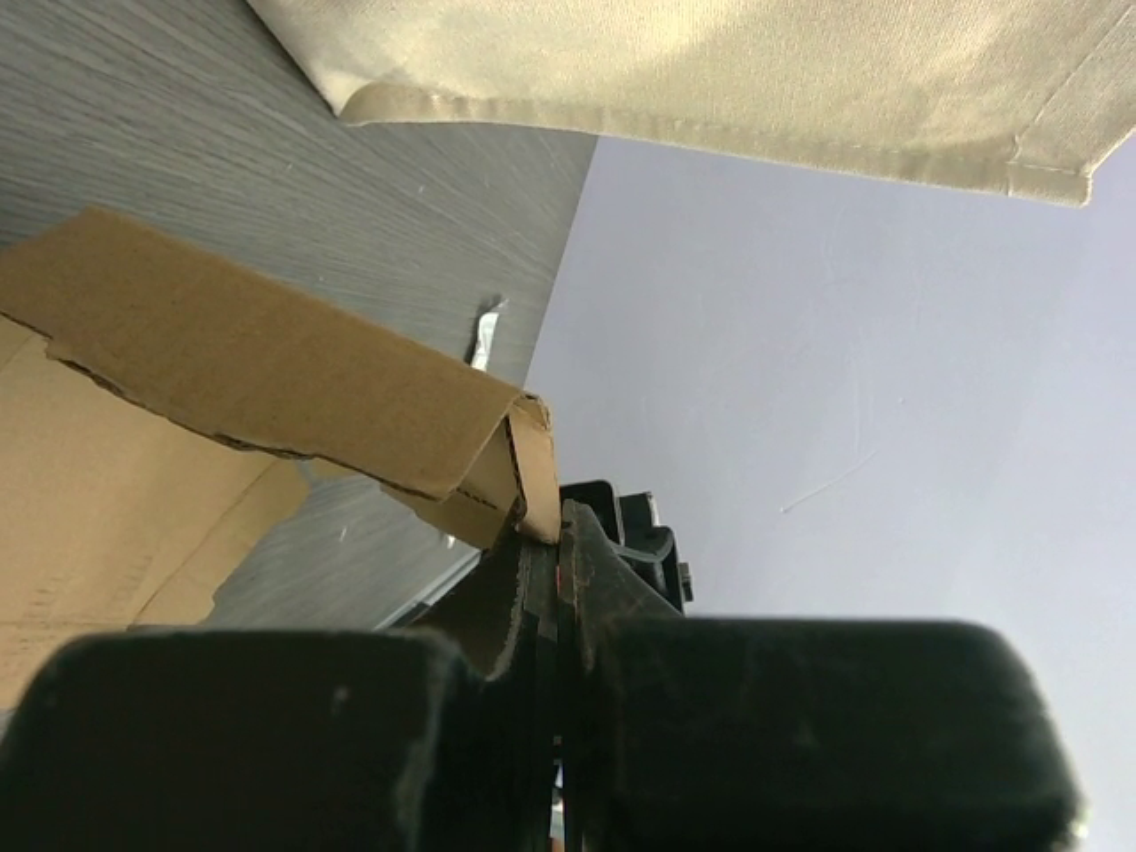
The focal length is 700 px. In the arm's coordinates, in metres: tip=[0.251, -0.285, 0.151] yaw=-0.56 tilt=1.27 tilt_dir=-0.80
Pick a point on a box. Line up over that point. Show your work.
Box: at (171, 377)
Going straight down, the gripper lands at: (45, 362)
Gap right in the image: about -0.012 m, ignoring height (the point only appears right of the landing spot because of the viewpoint)
Gap up in the image: about 0.045 m, ignoring height (the point only appears below the landing spot because of the viewpoint)
Image right, in the arm's axes = (cos(yaw), sin(yaw)) = (cos(-0.56), sin(-0.56)) = (0.847, -0.531)
Image up, in the arm's axes = (-sin(yaw), cos(yaw)) = (0.531, 0.847)
Move = gap right * image right + gap up * image up = -0.012 * (0.847, -0.531) + 0.045 * (0.531, 0.847) = (0.014, 0.044) m
Goal = tip + move = (0.251, -0.285) + (0.014, 0.044) = (0.265, -0.241) m
Length of the move = sqrt(0.014^2 + 0.044^2) = 0.046 m
Already lined up (within 0.02 m)? 0.046 >= 0.02, so no
